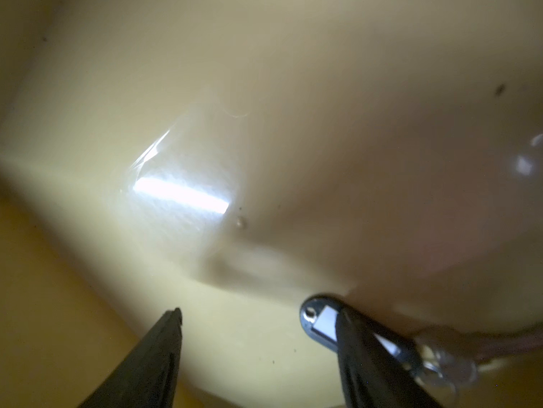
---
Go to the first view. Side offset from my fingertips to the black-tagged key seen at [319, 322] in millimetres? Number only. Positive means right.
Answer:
26
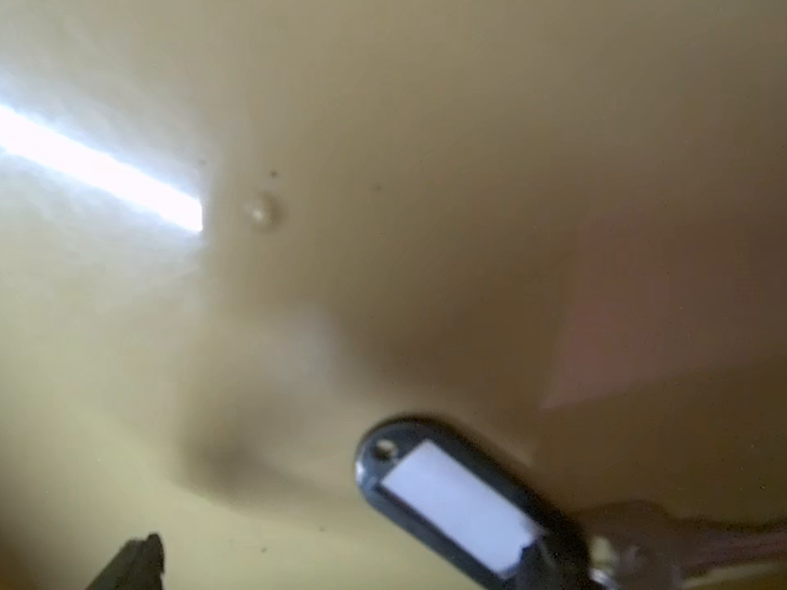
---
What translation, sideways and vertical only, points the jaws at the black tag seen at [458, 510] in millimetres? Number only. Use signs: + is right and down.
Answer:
(22, -5)
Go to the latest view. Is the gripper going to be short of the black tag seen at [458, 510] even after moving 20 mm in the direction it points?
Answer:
no
